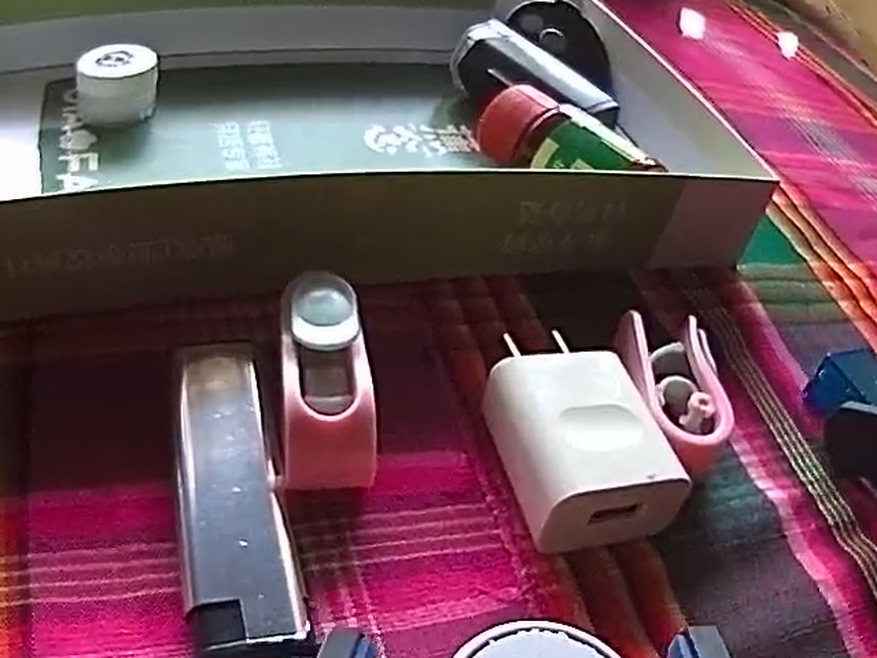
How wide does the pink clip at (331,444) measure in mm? 18 millimetres
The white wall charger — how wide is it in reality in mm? 33 millimetres
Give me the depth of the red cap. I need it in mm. 245 millimetres
